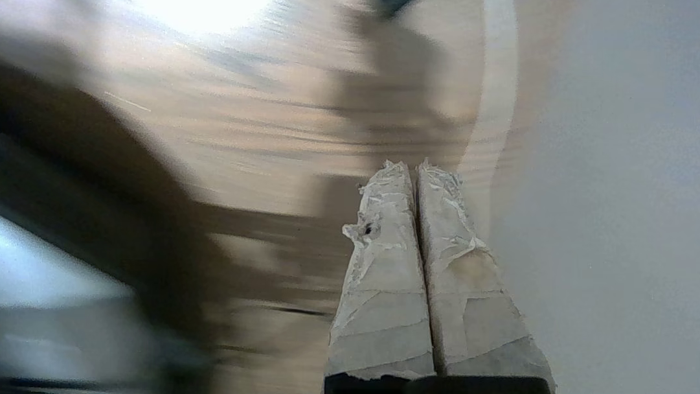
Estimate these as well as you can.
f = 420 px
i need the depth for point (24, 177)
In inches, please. about 14.9 inches
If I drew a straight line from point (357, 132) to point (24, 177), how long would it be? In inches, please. about 14.3 inches
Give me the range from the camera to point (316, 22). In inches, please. about 20.0 inches
